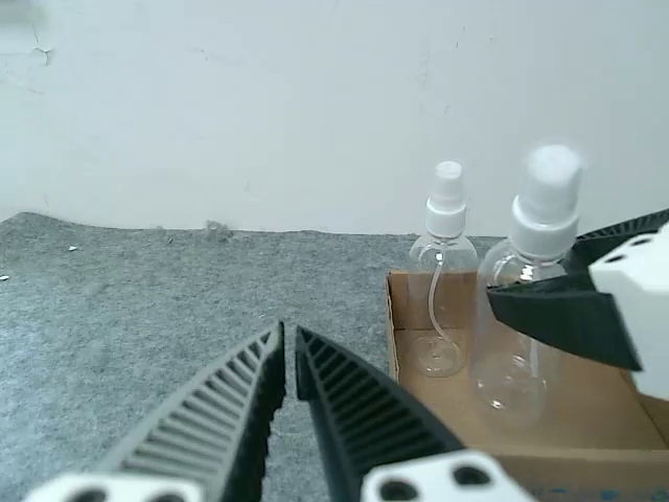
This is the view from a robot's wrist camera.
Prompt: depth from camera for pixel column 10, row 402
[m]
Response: Around 0.324 m

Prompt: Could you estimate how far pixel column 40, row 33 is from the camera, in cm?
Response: Around 44.1 cm

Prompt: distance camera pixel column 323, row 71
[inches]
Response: Around 16.9 in

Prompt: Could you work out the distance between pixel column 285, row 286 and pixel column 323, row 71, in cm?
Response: Around 19.7 cm

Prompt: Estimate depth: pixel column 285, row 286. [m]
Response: Around 0.427 m

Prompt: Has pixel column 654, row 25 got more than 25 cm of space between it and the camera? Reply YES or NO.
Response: YES

